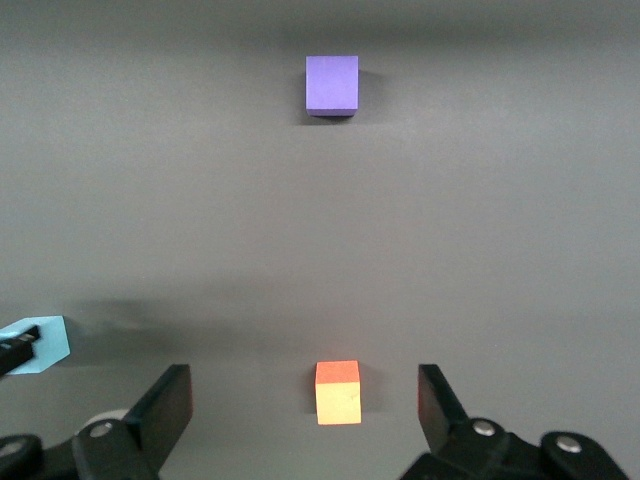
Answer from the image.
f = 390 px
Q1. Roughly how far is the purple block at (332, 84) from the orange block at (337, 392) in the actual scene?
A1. The Euclidean distance from the purple block at (332, 84) to the orange block at (337, 392) measures 395 millimetres.

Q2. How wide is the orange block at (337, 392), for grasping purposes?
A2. Side to side, the width of the orange block at (337, 392) is about 61 millimetres.

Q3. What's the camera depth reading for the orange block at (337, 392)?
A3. The depth of the orange block at (337, 392) is 521 millimetres.

